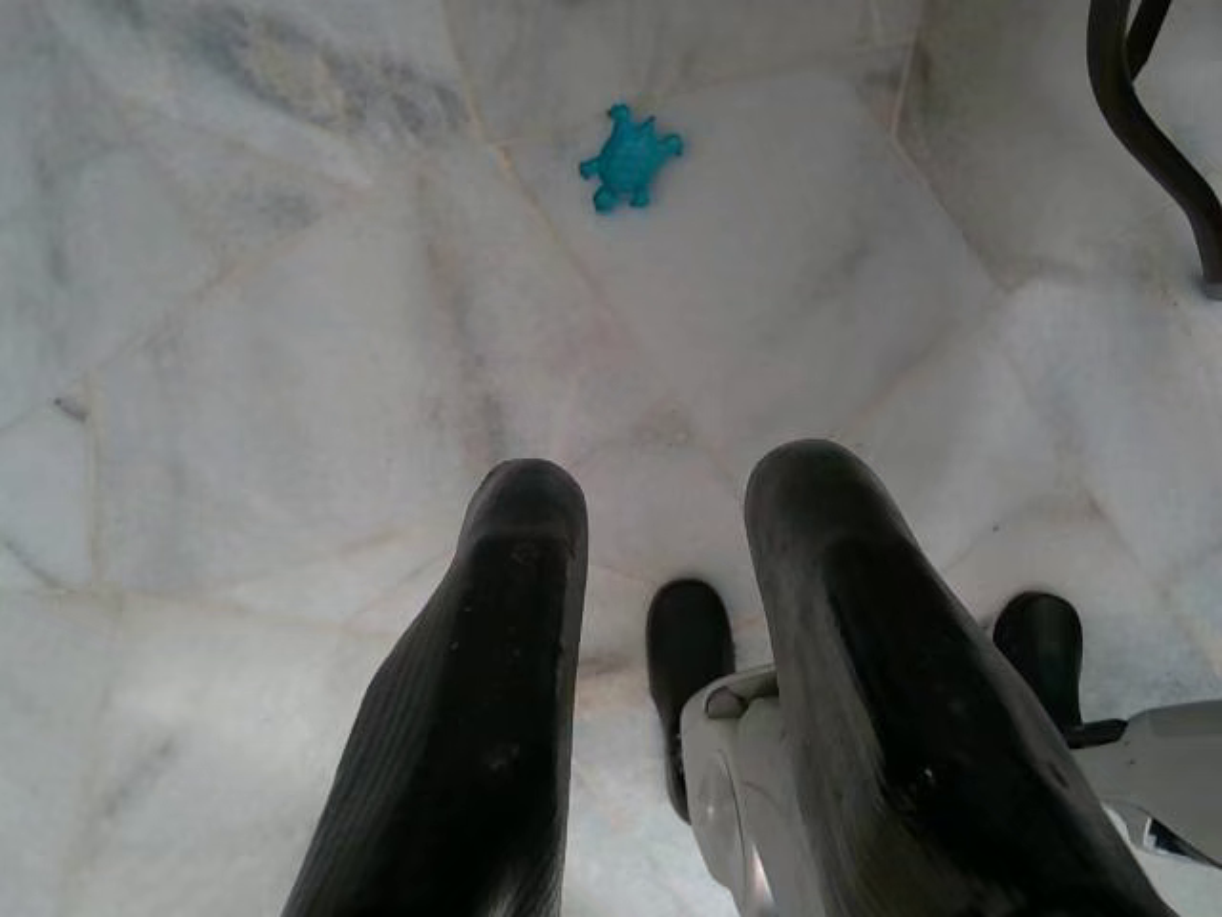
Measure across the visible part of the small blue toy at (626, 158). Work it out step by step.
Actual size: about 9.0 cm
Edges: (595, 206), (653, 119)
Size in pixels = sqrt((653 - 595)^2 + (206 - 119)^2) = 105 px
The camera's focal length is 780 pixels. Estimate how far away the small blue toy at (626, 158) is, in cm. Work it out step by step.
Distance = focal length * actual size / size in pixels = 780 * 9.0 / 105 = 66.9 cm
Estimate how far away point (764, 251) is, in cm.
67.5
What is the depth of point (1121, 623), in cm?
65.6
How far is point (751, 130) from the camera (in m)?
0.683
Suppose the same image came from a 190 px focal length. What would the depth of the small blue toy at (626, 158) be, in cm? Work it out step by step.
Distance = focal length * actual size / size in pixels = 190 * 9.0 / 105 = 16.3 cm
